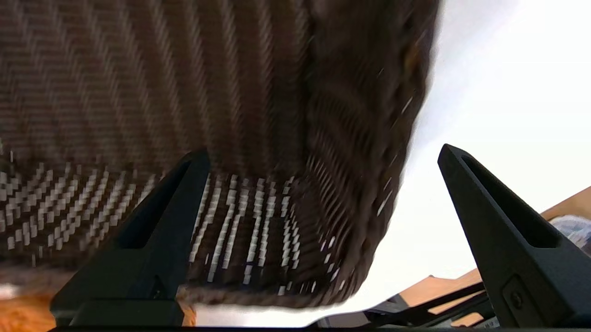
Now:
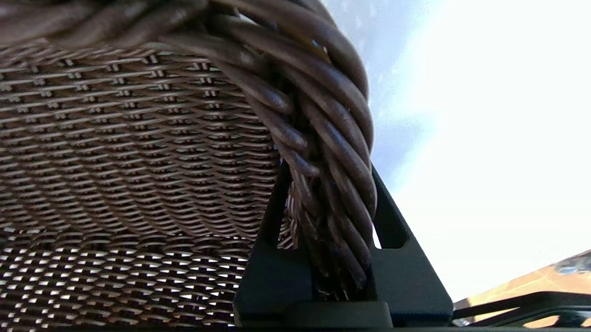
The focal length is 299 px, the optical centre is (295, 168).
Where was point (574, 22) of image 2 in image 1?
[524, 19]
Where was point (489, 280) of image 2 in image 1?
[461, 268]
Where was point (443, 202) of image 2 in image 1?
[422, 180]
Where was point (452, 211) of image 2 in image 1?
[430, 191]
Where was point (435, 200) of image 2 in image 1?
[415, 177]
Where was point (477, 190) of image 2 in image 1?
hidden
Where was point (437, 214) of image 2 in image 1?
[416, 192]
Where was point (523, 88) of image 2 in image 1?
[489, 72]
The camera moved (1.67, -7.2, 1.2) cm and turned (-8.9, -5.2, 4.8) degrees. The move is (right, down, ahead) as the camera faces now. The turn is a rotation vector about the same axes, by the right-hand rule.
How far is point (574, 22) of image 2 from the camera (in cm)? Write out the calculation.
In image 1: (524, 19)
Lens distortion: small
With the camera's turn undone = (524, 19) rotated by (8.9, 5.2, -4.8) degrees = (581, -85)
Shift in y = -85 − 22 = -107 px
Pixels from centre = -85 − 168 = -253 px
Depth = (focal length × move down − pixels from centre × move ahead) ÷ shift = (299 × (-7.2) − (-253) × 1.2) ÷ (-107) = (-2152.8 − (-303.6)) ÷ (-107) = -1849.2 ÷ (-107) = 17.3 cm
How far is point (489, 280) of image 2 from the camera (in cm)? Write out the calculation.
In image 1: (461, 268)
Lens distortion: small
With the camera's turn undone = (461, 268) rotated by (8.9, 5.2, -4.8) degrees = (498, 207)
Shift in y = 207 − 280 = -73 px
Pixels from centre = 207 − 168 = 39 px
Depth = (focal length × move down − pixels from centre × move ahead) ÷ shift = (299 × (-7.2) − 39 × 1.2) ÷ (-73) = (-2152.8 − 46.8) ÷ (-73) = -2199.6 ÷ (-73) = 30.1 cm
